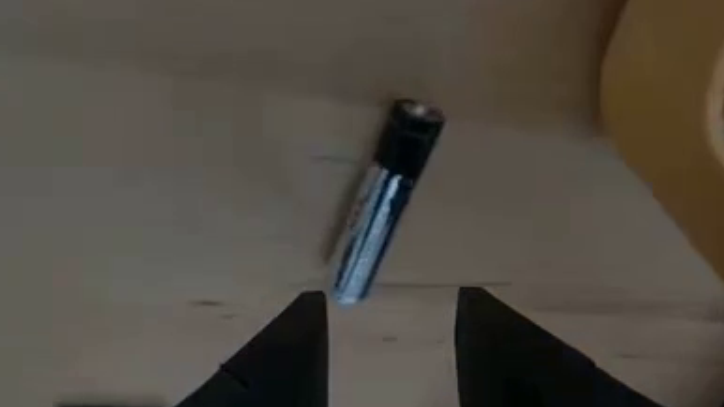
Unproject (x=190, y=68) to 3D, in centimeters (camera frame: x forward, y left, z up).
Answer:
(10.5, 3.0, 2.3)

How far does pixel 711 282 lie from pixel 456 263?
0.073m

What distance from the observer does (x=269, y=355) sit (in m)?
0.077

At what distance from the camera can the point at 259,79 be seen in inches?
4.28

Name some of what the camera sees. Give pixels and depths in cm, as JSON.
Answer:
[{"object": "yellow tray", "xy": [698, 111], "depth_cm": 9.0}]

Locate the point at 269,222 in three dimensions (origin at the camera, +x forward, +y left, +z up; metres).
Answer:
(0.125, 0.019, -0.004)

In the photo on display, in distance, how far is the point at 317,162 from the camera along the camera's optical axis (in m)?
0.120

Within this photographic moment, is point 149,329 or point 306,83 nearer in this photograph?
point 306,83

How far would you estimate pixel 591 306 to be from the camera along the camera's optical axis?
0.522 feet

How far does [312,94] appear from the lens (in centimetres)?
11.2

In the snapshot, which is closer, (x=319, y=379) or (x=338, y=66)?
(x=319, y=379)

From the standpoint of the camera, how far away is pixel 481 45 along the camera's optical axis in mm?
114

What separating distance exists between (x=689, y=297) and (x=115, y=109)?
0.148 metres

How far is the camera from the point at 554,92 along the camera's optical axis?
0.123 m

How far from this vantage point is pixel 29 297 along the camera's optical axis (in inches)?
4.83

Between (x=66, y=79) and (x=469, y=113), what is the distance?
2.92 inches

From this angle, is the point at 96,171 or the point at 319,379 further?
the point at 96,171

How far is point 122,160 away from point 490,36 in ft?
0.235
